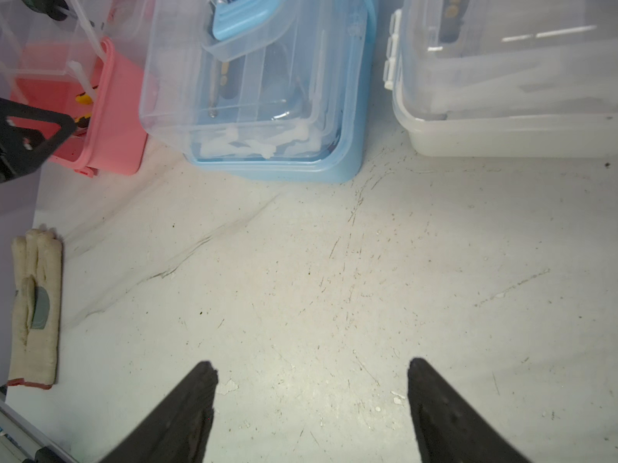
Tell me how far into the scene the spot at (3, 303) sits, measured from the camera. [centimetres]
Roughly 49.7 cm.

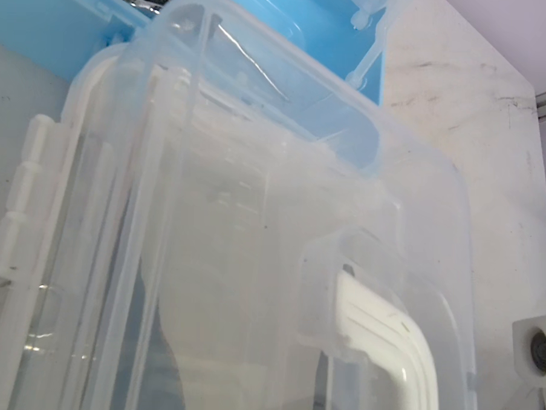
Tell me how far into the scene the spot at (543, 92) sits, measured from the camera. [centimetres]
Roughly 73.4 cm.

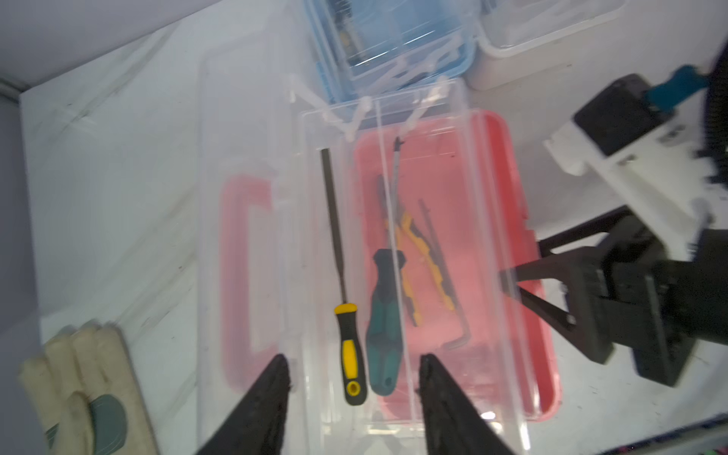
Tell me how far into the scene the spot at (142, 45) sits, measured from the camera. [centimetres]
Roughly 42.9 cm.

